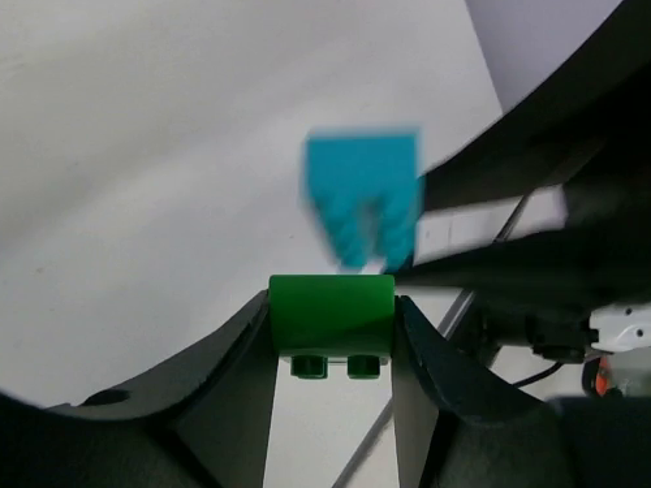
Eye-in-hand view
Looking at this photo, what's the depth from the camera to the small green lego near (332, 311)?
about 12.8 cm
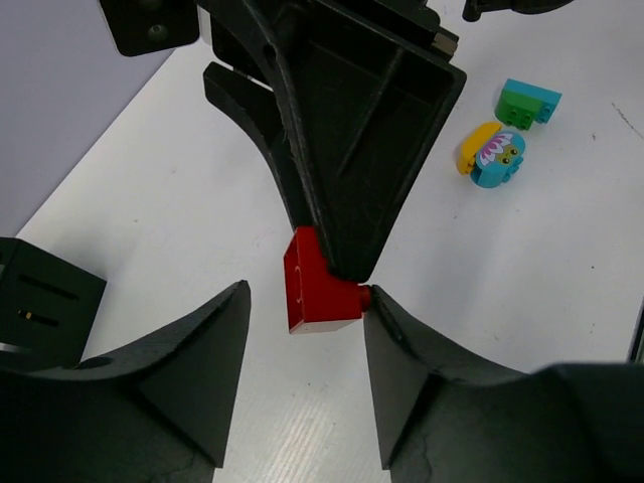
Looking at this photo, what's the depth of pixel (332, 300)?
about 12.6 cm
